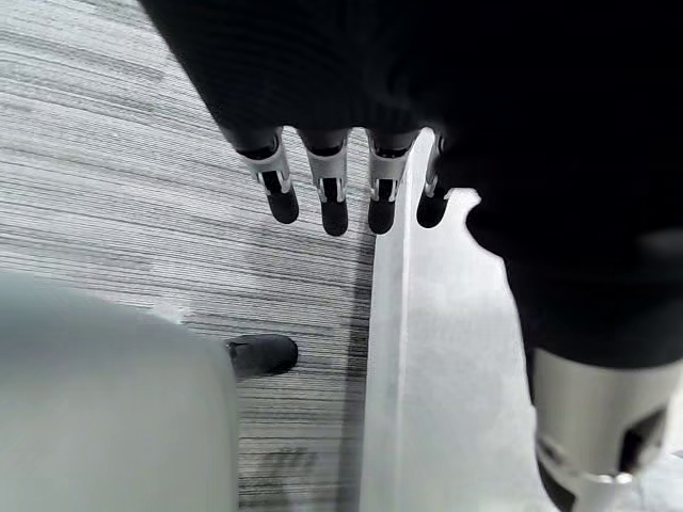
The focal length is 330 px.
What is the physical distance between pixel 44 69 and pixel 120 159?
180 millimetres

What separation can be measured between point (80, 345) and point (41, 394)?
0.101 feet

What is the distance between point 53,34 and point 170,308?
479 millimetres

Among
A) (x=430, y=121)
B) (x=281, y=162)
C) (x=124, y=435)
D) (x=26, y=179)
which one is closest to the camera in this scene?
(x=430, y=121)

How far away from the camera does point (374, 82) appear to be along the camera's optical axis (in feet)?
0.20

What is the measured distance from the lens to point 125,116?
1.760ft

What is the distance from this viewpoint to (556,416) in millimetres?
80

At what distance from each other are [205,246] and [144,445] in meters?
0.39

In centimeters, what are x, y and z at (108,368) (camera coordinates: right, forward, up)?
(-12.8, 17.9, -5.0)

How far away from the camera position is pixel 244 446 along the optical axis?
50.7cm

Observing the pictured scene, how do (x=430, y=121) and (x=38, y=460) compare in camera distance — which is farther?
(x=38, y=460)

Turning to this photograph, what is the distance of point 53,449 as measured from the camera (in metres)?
0.15

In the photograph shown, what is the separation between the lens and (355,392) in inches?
22.21

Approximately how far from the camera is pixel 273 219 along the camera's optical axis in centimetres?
57.8

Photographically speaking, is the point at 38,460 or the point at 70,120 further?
the point at 70,120

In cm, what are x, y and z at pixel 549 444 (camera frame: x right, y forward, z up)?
(5.1, 8.5, -4.3)

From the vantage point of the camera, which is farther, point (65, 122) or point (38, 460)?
point (65, 122)

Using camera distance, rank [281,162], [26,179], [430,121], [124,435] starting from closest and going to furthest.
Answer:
[430,121] → [281,162] → [124,435] → [26,179]

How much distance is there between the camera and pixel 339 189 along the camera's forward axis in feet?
0.57

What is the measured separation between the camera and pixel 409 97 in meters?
0.06

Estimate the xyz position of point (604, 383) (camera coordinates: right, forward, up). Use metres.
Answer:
(0.051, 0.067, -0.022)

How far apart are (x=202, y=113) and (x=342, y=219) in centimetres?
51.3

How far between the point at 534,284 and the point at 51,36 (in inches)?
30.81
